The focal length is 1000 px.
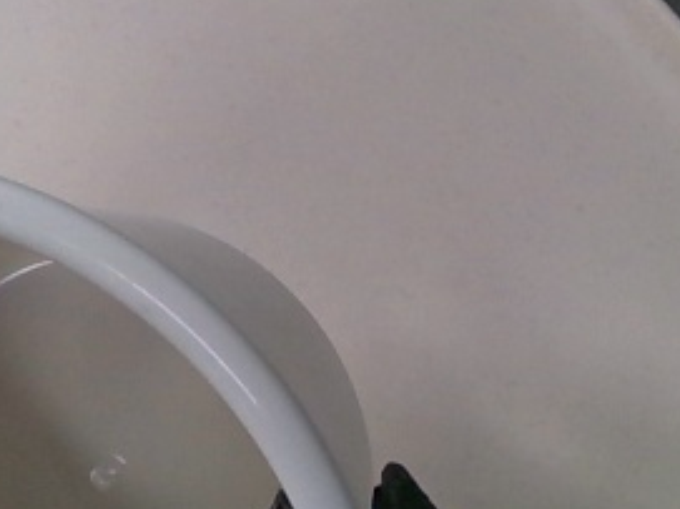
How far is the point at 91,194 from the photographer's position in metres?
0.221

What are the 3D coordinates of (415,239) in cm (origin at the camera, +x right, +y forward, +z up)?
(1.6, 22.3, 0.3)

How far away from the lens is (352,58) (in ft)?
0.748

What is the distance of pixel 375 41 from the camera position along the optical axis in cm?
22.9

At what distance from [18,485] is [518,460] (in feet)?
0.349

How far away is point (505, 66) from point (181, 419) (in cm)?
11.4

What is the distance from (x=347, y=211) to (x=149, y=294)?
146 mm

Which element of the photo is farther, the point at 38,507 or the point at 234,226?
the point at 234,226

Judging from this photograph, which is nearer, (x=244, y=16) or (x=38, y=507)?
(x=38, y=507)

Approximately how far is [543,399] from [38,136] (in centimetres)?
12.6

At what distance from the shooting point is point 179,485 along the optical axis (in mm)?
167

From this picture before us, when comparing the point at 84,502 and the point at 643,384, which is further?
the point at 643,384

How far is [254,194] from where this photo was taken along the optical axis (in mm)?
223

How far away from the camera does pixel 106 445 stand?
6.58 inches

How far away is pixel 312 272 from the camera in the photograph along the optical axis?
0.725ft

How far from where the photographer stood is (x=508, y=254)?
224 mm

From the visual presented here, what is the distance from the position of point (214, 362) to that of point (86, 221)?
1.5 centimetres

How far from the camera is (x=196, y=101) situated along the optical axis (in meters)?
0.225

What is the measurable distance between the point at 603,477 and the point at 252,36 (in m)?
0.125

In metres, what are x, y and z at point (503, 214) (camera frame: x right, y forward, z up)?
(0.036, 0.225, 0.009)

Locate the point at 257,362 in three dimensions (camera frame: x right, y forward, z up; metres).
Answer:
(-0.007, 0.080, -0.009)
